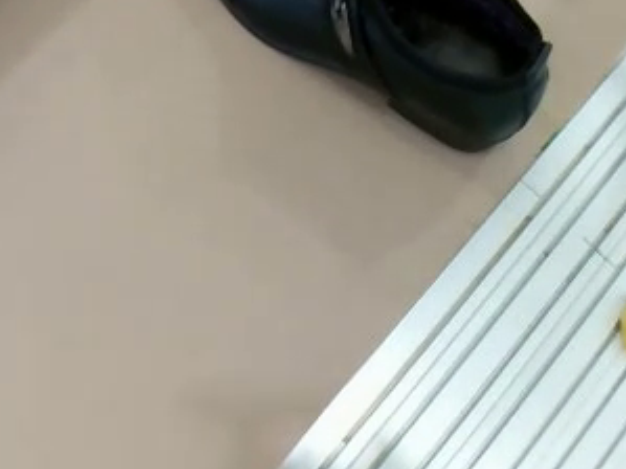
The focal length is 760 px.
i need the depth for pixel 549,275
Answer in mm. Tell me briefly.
The range from the camera to pixel 549,275 is 614 mm.
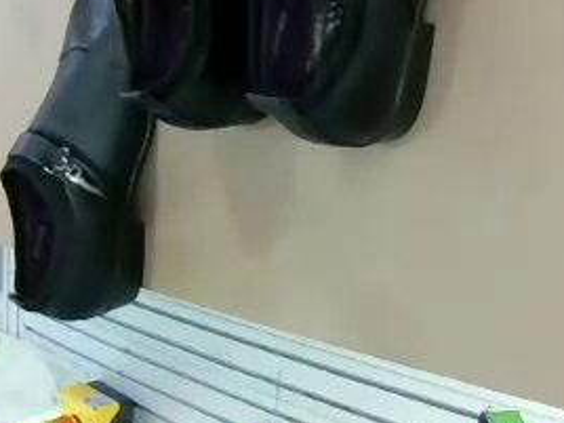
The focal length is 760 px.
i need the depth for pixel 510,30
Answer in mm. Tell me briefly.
The range from the camera to pixel 510,30 is 395 mm.
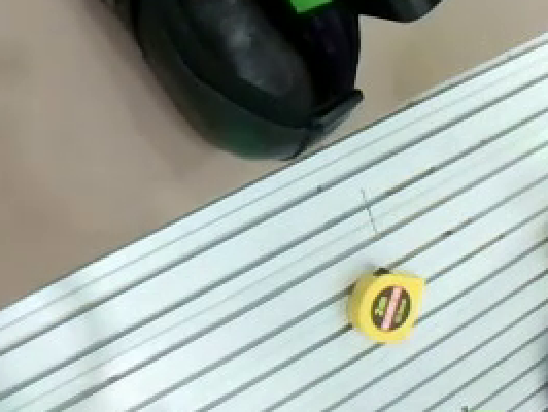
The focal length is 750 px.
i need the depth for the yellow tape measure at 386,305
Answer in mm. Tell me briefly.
The range from the camera to the yellow tape measure at 386,305 is 607 mm.
